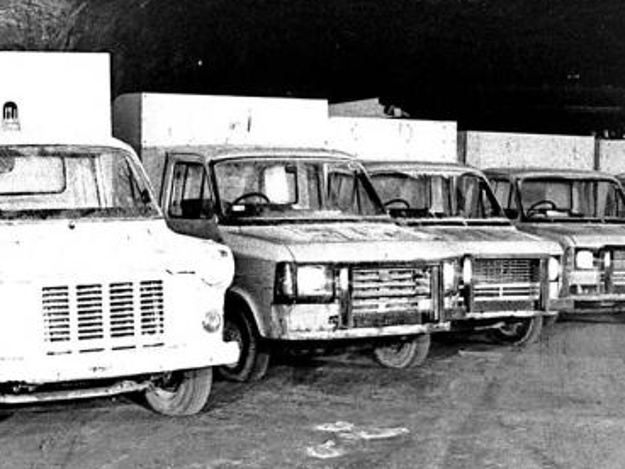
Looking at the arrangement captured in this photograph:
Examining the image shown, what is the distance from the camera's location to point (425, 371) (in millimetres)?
9914

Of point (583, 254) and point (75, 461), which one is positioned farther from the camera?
point (583, 254)

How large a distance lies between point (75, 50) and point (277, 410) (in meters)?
12.5

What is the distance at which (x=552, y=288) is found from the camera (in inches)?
420

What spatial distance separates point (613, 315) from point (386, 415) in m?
6.42

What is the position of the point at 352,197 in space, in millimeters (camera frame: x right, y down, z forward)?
(352, -320, 10603)

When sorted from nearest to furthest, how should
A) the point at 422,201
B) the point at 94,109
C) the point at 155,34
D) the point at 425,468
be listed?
the point at 425,468, the point at 94,109, the point at 422,201, the point at 155,34

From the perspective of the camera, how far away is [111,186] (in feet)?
27.8

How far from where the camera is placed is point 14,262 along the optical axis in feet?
23.3

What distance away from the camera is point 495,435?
24.5 ft

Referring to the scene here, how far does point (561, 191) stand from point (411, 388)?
16.3 ft

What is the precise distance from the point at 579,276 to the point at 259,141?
11.9 ft

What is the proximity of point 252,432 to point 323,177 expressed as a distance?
11.5 feet

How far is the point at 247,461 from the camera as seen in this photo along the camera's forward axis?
677 centimetres

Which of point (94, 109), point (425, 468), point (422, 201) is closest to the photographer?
point (425, 468)

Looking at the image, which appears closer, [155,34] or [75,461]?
[75,461]

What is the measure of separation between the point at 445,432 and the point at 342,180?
3.53m

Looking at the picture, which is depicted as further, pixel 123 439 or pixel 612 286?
pixel 612 286

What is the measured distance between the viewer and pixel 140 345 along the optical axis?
289 inches

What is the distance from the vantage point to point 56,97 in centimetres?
952

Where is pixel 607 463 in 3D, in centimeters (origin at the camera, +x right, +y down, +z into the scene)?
(166, 129, 676)

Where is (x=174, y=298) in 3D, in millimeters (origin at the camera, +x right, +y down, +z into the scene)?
(-856, 395, 7471)

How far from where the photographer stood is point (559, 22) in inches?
944
